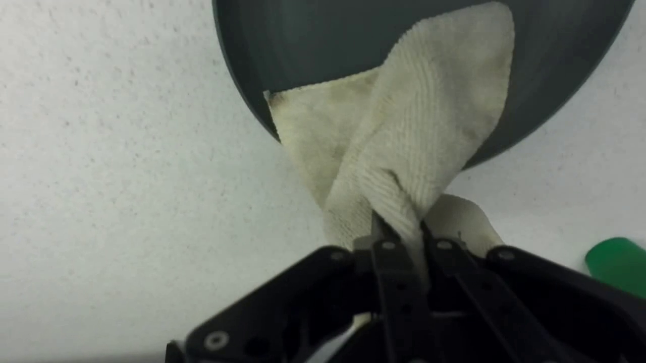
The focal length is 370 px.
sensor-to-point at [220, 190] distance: 33 centimetres.
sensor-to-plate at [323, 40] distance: 25 centimetres.
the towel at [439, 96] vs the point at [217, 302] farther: The point at [217, 302].
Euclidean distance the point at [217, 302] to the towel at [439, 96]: 37 centimetres.
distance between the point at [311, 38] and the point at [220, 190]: 16 centimetres.
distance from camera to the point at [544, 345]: 7 centimetres.
